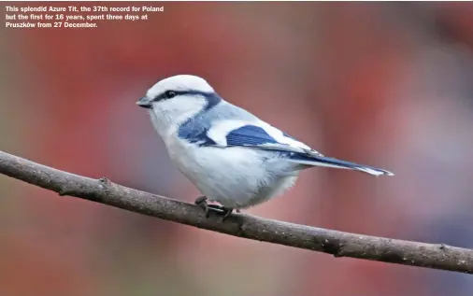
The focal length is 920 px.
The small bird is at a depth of 423 millimeters.
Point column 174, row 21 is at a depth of 565 millimeters.
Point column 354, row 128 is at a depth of 563 millimeters.
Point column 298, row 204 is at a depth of 558 millimeters.
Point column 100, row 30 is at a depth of 552 millimeters.
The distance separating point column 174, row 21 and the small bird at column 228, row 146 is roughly 166 millimeters.
